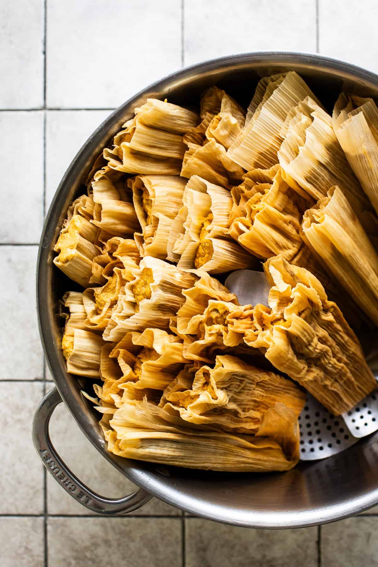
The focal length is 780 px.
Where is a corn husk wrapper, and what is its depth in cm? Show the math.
Position in the image: (202, 443)
Endpoints: (104, 431), (297, 448)
Apparent size = sqrt((297 - 104)^2 + (448 - 431)^2) = 194 px
Real size: about 13.8 cm
Distance from the camera = focal length * real size / apparent size = 780 * 13.8 / 194 = 55.5 cm
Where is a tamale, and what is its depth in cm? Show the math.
Position in the image: (229, 395)
Endpoints: (163, 395), (304, 395)
Apparent size = 304 - 163 = 141 px
Real size: about 10.0 cm
Distance from the camera = focal length * real size / apparent size = 780 * 10.0 / 141 = 55.3 cm
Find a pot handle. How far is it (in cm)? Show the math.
Position in the image: (67, 474)
Endpoints: (33, 418), (117, 513)
Apparent size = sqrt((117 - 33)^2 + (513 - 418)^2) = 127 px
Real size: about 9.1 cm
Distance from the camera = focal length * real size / apparent size = 780 * 9.1 / 127 = 55.9 cm
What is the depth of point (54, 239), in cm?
55.3
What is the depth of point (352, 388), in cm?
57.8
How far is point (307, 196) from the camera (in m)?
0.543
